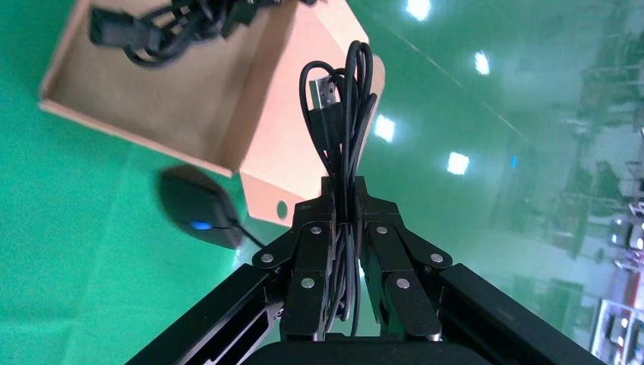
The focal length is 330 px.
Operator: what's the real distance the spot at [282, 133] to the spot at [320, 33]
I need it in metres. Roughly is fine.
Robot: 0.14
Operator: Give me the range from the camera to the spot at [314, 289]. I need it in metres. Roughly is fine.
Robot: 0.09
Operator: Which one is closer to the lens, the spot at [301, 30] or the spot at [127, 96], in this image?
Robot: spot at [127, 96]
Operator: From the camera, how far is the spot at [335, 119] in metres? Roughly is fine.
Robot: 0.14
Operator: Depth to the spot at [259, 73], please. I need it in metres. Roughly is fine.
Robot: 0.40
